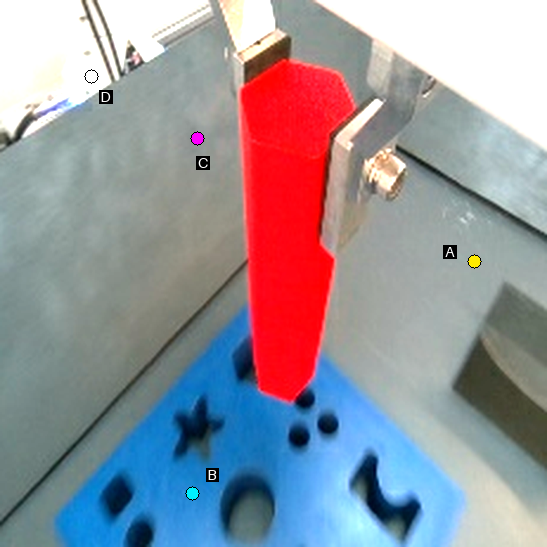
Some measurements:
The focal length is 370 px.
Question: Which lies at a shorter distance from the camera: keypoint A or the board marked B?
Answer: the board marked B

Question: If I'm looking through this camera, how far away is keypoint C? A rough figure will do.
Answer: approx. 44 centimetres

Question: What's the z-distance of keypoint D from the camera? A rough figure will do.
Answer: approx. 50 centimetres

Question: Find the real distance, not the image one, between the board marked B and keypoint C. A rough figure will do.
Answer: approx. 29 centimetres

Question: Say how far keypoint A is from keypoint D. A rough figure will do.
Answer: approx. 54 centimetres

